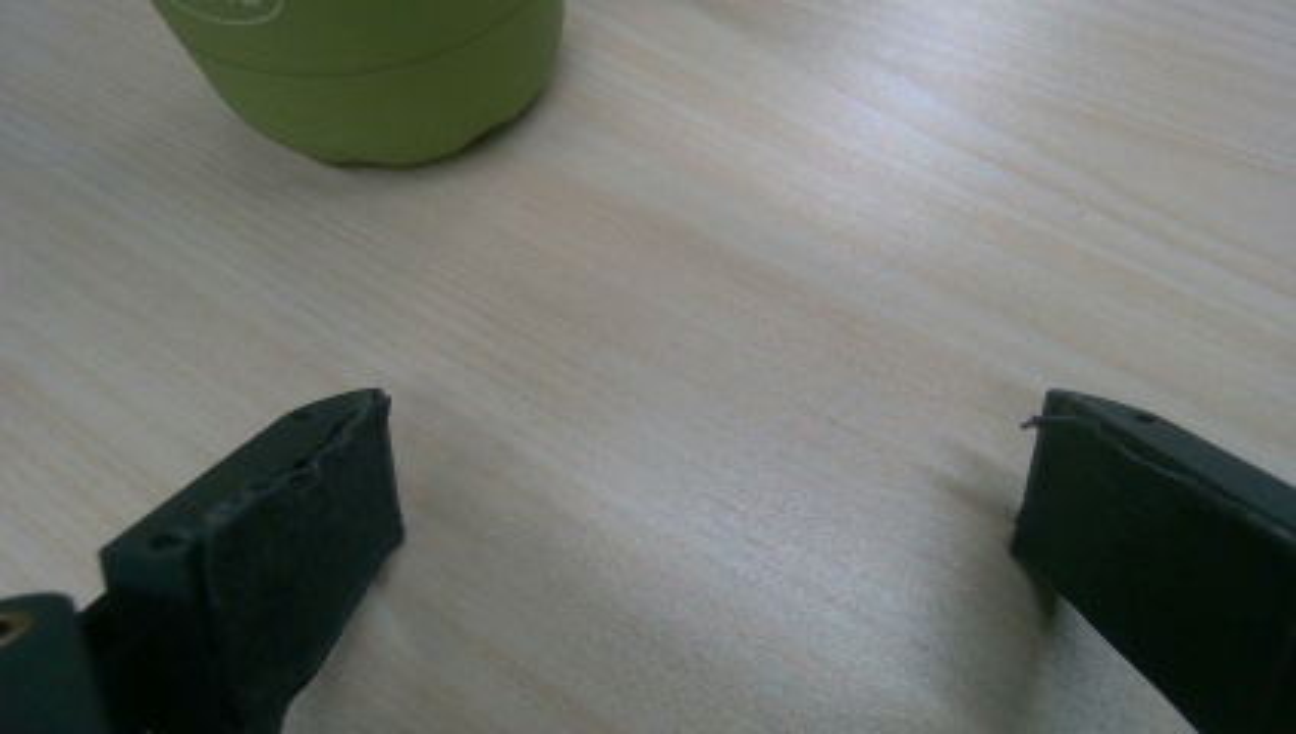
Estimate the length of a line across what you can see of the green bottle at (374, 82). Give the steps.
Real span: about 5.8 cm
Opposite edges: (209, 82), (545, 82)
Span in pixels = 545 - 209 = 336 px
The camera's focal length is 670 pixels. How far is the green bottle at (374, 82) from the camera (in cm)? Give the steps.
Distance = focal length * real span / span in pixels = 670 * 5.8 / 336 = 11.6 cm
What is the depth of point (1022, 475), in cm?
10.3
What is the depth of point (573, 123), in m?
0.14
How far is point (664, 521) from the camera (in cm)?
10.0
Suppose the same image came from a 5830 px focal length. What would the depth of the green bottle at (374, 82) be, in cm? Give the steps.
Distance = focal length * real span / span in pixels = 5830 * 5.8 / 336 = 100.6 cm
